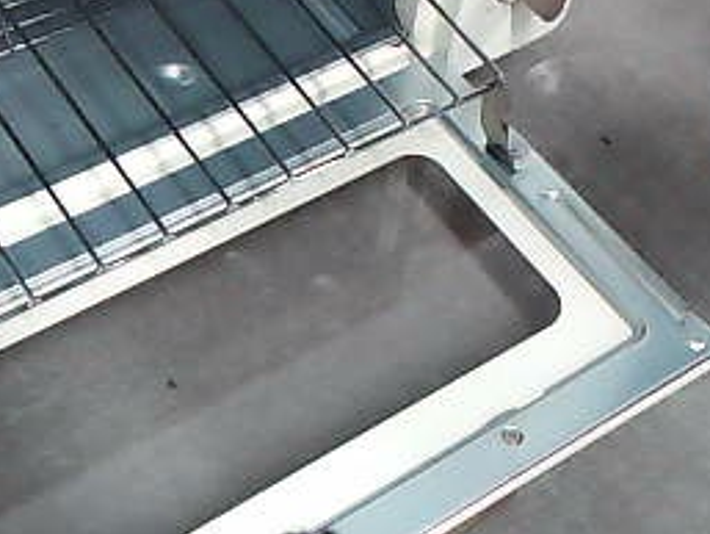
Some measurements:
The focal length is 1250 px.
viewer distance to the point at [100, 338] - 18 inches
larger camera distance the point at [462, 399] or the point at [12, 45] - The point at [12, 45]
estimated 3D distance, the point at [661, 247] to the point at [12, 45] - 11 inches
